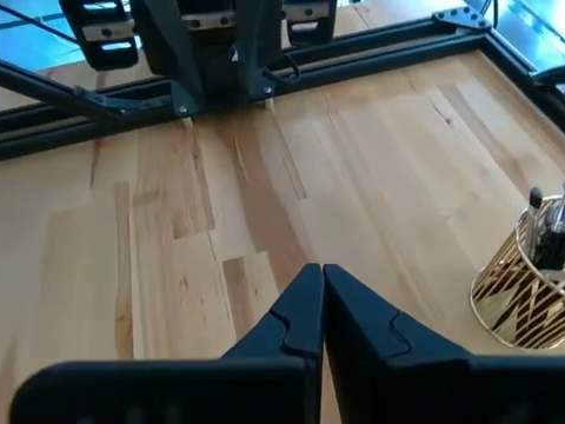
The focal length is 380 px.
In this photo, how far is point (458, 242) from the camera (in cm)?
36.1

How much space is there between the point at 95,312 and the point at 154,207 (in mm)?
120

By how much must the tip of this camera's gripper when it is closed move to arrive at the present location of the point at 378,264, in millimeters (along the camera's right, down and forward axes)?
(76, 30, 245)

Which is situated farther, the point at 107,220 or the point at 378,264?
the point at 107,220

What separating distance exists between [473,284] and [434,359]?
31.1cm

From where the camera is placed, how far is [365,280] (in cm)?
34.6

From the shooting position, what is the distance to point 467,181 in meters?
0.400

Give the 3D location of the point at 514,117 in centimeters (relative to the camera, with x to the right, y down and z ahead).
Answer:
(27.8, -11.3, 44.8)

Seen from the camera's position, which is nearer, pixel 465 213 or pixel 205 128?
pixel 465 213

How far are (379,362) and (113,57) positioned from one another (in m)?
0.294

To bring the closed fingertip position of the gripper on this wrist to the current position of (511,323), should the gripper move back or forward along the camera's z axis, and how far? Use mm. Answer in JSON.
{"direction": "forward", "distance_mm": 176}

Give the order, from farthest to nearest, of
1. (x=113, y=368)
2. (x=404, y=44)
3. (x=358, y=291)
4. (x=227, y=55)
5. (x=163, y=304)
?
(x=404, y=44) → (x=227, y=55) → (x=163, y=304) → (x=358, y=291) → (x=113, y=368)

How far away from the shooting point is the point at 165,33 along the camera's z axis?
244 millimetres

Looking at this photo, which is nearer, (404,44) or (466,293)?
(466,293)

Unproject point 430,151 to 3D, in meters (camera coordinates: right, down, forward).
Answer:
(0.167, -0.068, 0.428)

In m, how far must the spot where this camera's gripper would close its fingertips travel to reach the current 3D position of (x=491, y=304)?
0.247

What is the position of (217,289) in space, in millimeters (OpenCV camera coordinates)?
(-60, 71, 354)

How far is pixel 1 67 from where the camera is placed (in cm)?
39.9

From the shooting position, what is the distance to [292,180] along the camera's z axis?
1.378 ft

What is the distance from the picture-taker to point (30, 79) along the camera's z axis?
41.4 cm

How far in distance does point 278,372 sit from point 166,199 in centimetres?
40.6

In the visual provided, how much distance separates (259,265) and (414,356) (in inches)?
12.19

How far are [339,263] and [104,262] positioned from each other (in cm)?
23.0

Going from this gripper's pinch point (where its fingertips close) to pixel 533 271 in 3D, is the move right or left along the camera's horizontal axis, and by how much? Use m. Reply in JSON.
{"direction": "right", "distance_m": 0.149}

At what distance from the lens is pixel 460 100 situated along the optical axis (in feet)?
1.545

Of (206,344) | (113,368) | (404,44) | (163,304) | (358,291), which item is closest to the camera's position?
(113,368)

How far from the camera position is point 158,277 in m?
0.366
